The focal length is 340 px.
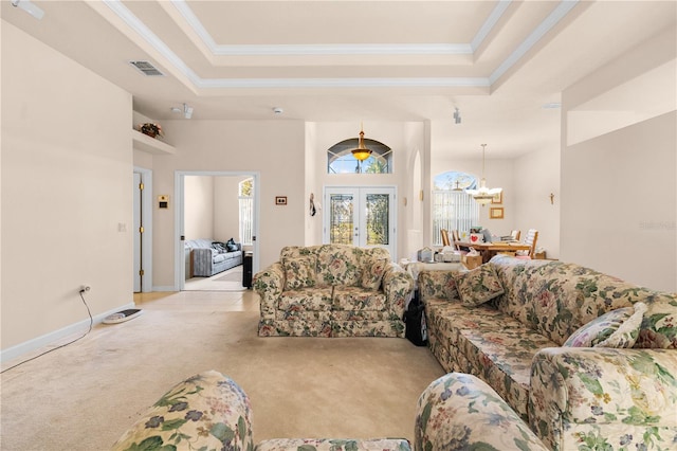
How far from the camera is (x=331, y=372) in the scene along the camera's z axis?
2.63 metres

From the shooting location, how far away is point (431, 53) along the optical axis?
12.9 feet

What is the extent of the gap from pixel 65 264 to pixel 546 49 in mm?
5258

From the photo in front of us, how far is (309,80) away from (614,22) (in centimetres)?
310

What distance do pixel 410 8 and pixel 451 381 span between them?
3341 mm

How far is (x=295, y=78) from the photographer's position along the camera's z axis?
14.3 ft

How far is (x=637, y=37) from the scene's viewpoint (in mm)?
3027

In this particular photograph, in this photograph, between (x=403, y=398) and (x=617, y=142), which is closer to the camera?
(x=403, y=398)

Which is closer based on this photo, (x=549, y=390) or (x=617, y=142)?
(x=549, y=390)

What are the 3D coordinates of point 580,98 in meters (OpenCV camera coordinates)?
(2.86, -1.50, 3.98)

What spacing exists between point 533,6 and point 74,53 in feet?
14.3

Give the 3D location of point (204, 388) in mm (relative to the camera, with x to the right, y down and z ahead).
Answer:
(-375, 456, 943)

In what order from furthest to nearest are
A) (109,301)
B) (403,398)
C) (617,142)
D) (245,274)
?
1. (245,274)
2. (109,301)
3. (617,142)
4. (403,398)

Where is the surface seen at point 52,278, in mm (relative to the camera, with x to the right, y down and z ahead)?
(-2816, 526, 3309)

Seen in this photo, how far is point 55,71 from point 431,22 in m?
3.77

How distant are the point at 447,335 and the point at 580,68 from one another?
329 centimetres

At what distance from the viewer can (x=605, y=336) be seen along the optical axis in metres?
1.48

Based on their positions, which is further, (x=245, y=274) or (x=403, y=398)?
(x=245, y=274)

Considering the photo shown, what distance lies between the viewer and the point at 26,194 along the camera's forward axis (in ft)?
10.0

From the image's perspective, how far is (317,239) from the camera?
835 cm

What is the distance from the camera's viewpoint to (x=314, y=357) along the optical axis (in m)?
2.91

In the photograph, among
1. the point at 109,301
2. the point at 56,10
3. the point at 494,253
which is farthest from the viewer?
the point at 494,253

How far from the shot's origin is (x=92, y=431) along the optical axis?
6.26 feet
